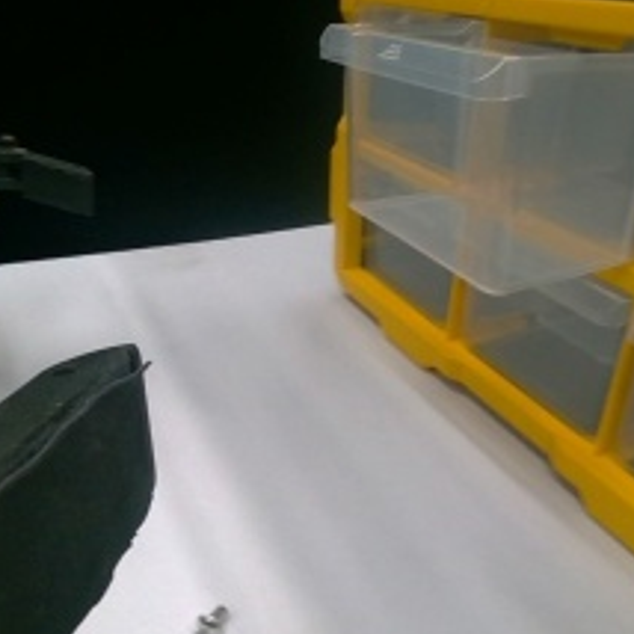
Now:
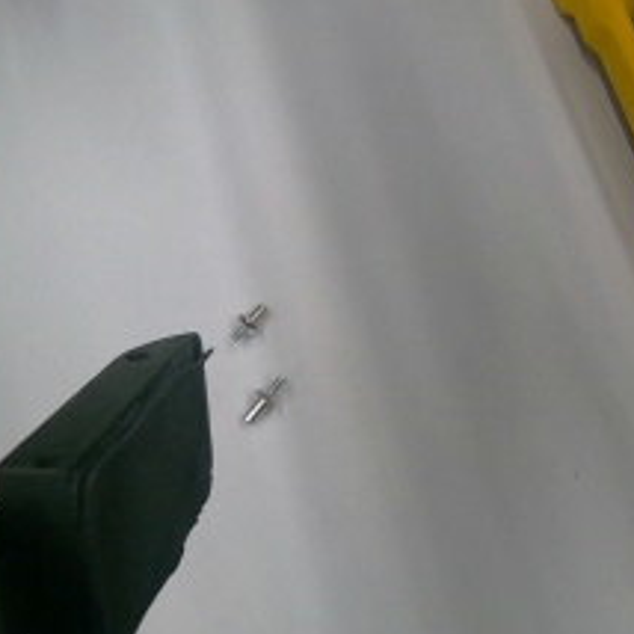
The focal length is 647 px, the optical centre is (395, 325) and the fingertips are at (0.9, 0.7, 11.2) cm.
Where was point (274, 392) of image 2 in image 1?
out of view
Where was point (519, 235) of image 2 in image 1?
[441, 507]
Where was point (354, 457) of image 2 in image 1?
out of view
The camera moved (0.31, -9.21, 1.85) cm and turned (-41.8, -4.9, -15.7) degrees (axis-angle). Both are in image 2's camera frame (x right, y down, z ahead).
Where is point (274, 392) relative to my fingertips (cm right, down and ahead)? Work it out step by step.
Match in image 1: out of view, so can't triangulate
Estimated depth ≈ 22.6 cm
Right of the camera = (x - centre x) · depth / focal length = (274 - 395) · 22.6 / 647 = -4.2 cm
Down from the camera = (y - centre y) · depth / focal length = (392 - 325) · 22.6 / 647 = 2.3 cm
Offset = (right, down, depth) - fingertips = (-4.2, 2.3, 22.6) - (0.9, 0.7, 11.2) = (-5.1, 1.6, 11.4) cm
Between the fingers? no
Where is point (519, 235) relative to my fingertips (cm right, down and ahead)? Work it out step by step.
Match in image 1: (441, 507)
Lens distortion: small
With the camera's turn undone = (441, 507) rotated by (41.8, 4.9, 15.7) degrees = (519, 29)
Parallax in y = 29 - 235 = -206 px
Pixels from centre = 29 - 325 = -296 px
Depth = (focal length · move down - pixels from centre · move ahead) / parallax = (647 · (-9.21) - (-296) · 1.85) / (-206) = (-5958.87 - (-547.6)) / (-206) = -5411.27 / (-206) = 26.3 cm
Right of the camera = (x - centre x) · depth / focal length = (519 - 395) · 26.3 / 647 = 5.0 cm
Down from the camera = (y - centre y) · depth / focal length = (235 - 325) · 26.3 / 647 = -3.7 cm
Offset = (right, down, depth) - fingertips = (5.0, -3.7, 26.3) - (0.9, 0.7, 11.2) = (4.1, -4.4, 15.1) cm
Between the fingers? no
